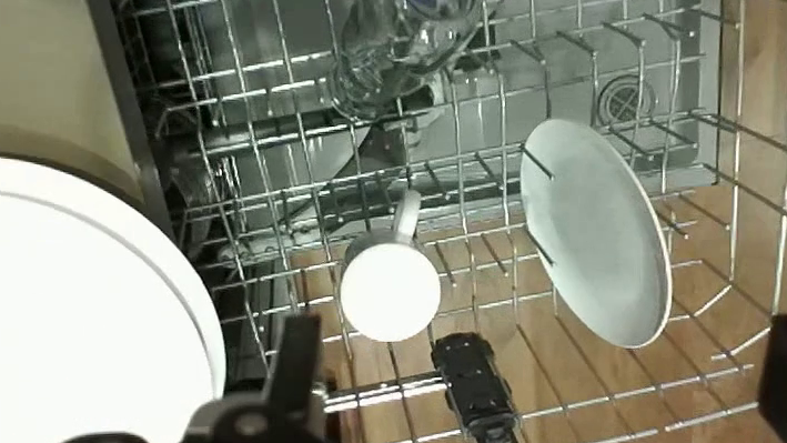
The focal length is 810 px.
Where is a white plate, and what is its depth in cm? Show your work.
Pixel: (596, 232)
Endpoints: (542, 122), (650, 343)
Apparent span = √((650 - 542)² + (343 - 122)²) = 246 px
True span ≈ 20.1 cm
Distance from the camera = focal length · true span / apparent span = 810 · 20.1 / 246 = 66.2 cm
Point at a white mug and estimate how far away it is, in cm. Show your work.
Pixel: (390, 291)
Endpoints: (338, 280), (428, 259)
Apparent span = √((428 - 338)² + (280 - 259)²) = 92 px
True span ≈ 7.5 cm
Distance from the camera = focal length · true span / apparent span = 810 · 7.5 / 92 = 66.0 cm
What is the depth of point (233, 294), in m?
0.765
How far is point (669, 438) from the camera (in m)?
1.693
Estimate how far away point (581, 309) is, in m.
0.740
